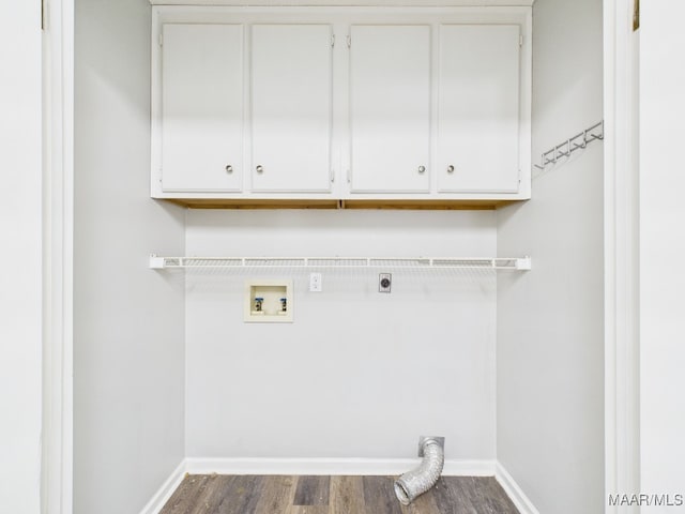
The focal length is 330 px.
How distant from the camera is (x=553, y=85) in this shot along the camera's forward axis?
1.40m

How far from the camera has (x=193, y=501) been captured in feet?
5.49

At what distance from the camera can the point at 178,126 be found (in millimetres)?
1556

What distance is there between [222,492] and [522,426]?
5.25 feet

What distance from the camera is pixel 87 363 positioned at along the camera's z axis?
1.16m

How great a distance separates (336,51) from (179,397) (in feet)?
6.57

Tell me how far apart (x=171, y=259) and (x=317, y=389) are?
108 centimetres

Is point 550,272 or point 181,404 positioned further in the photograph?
point 181,404

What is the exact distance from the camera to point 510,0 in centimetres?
153

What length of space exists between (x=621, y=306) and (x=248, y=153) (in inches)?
59.0

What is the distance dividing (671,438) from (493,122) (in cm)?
142

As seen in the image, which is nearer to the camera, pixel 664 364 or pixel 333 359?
pixel 664 364

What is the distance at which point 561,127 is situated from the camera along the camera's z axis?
136cm

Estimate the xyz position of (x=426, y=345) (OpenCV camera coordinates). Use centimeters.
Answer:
(49, 51, 190)

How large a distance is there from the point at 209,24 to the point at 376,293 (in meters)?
1.60

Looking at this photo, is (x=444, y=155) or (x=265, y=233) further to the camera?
(x=265, y=233)

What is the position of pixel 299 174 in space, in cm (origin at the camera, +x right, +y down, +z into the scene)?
(-21, -40, 158)

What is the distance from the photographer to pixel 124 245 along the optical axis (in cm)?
137

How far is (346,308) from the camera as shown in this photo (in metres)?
1.91

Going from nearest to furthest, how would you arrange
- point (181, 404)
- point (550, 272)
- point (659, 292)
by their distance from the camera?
point (659, 292) < point (550, 272) < point (181, 404)

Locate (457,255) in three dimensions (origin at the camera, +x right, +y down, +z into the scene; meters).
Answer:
(0.67, -0.01, 1.89)

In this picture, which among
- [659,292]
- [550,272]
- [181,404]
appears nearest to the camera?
[659,292]

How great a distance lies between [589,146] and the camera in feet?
3.93
